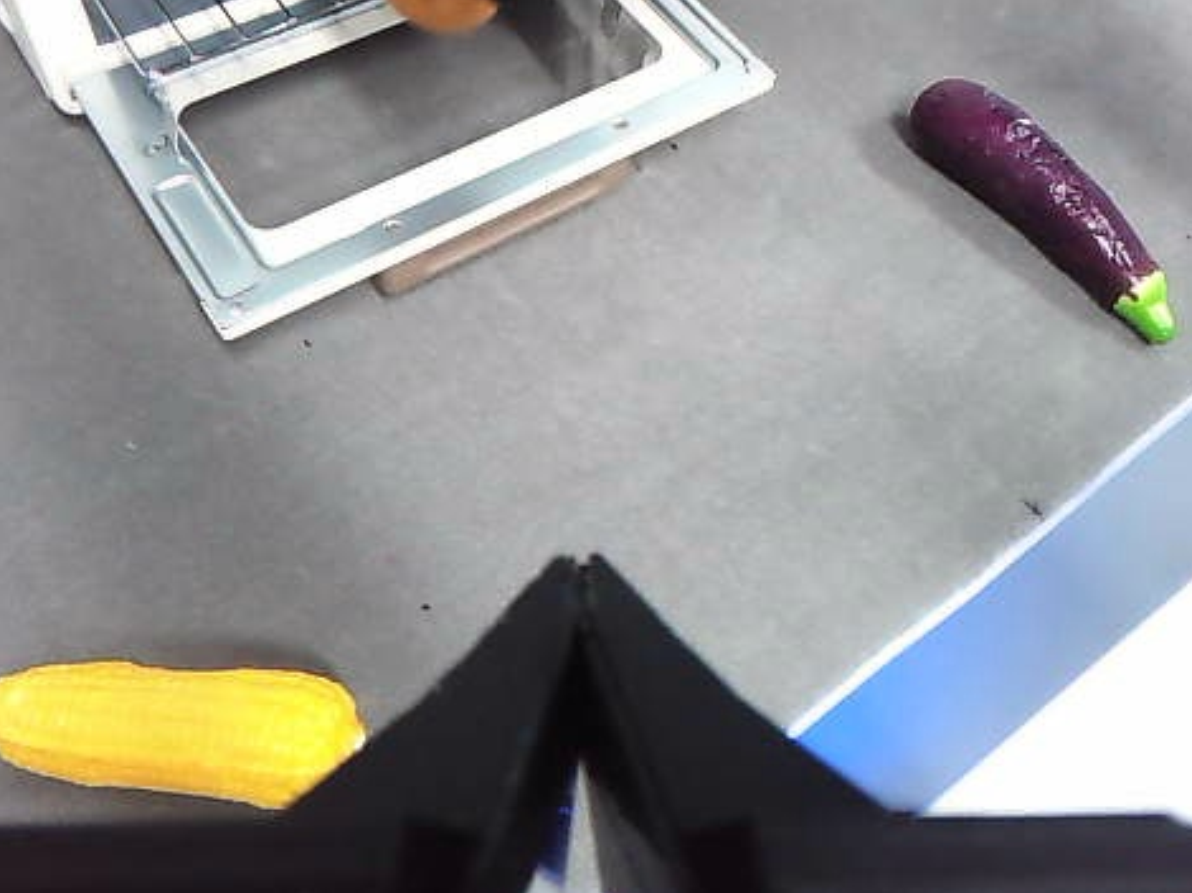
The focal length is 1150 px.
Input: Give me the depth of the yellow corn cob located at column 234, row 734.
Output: I'd estimate 39.6 cm.
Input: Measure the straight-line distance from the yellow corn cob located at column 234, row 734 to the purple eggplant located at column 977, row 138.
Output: 44.1 cm
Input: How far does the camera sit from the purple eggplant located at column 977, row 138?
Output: 58.2 cm or so.
